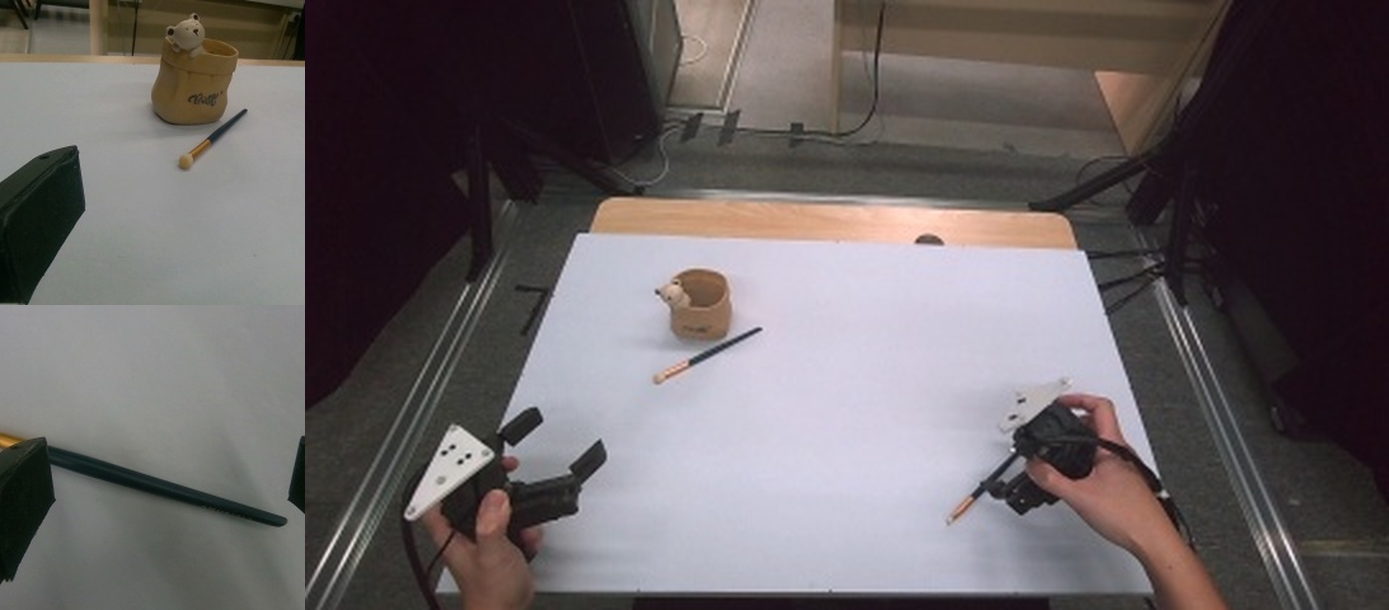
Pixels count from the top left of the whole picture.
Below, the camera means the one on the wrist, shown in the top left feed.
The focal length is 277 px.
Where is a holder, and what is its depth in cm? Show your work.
Location: (195, 81)
Edge pixels: (159, 73), (227, 90)
Apparent span = sqrt((227 - 159)^2 + (90 - 73)^2) = 70 px
Real span: about 7.2 cm
Depth = focal length * real span / apparent span = 277 * 7.2 / 70 = 28.5 cm
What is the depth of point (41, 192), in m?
0.069
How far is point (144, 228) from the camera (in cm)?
17.8
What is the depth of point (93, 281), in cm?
14.5
